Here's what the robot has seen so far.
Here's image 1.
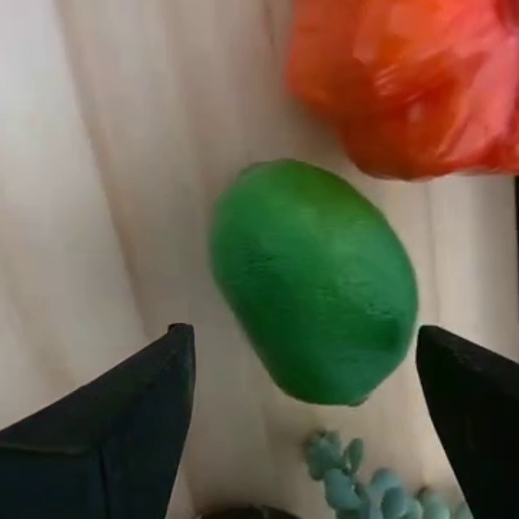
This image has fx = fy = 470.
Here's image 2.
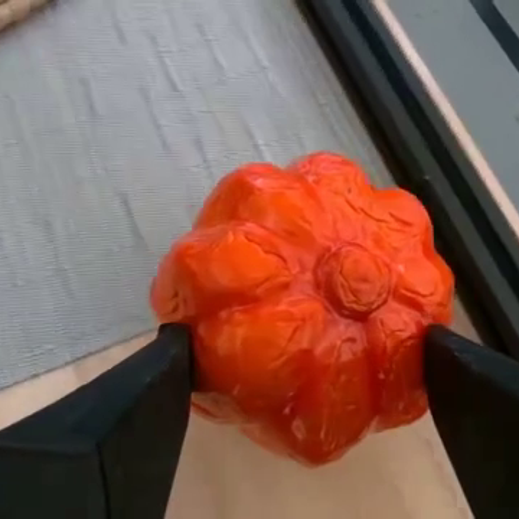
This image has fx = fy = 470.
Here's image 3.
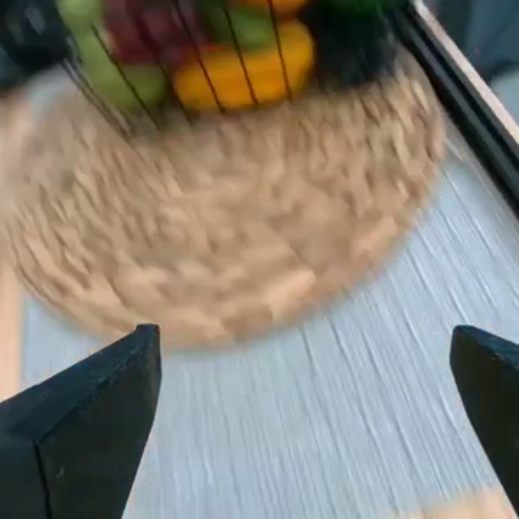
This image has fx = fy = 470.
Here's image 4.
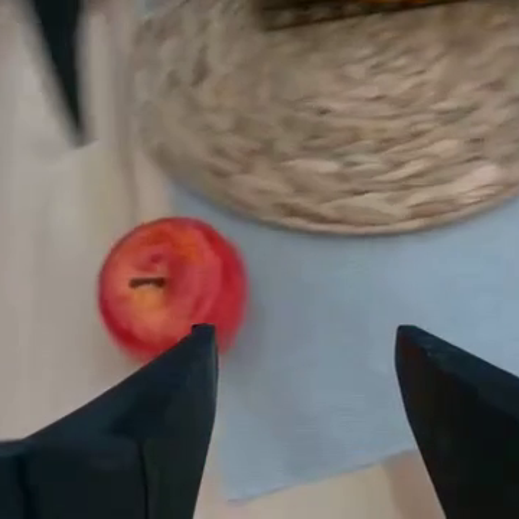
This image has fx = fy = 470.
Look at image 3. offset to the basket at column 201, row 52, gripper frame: Left 6.0 centimetres, up 7.9 centimetres, forward 26.6 centimetres.
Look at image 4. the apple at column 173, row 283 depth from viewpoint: 23.3 centimetres.
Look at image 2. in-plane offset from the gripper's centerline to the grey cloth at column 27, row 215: Left 9.5 centimetres, up 1.4 centimetres.
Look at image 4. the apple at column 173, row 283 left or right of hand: Left.
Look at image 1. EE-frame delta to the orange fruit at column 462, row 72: Right 2.6 centimetres, up 5.8 centimetres, back 0.1 centimetres.
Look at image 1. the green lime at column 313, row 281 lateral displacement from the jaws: Left 0.1 centimetres.
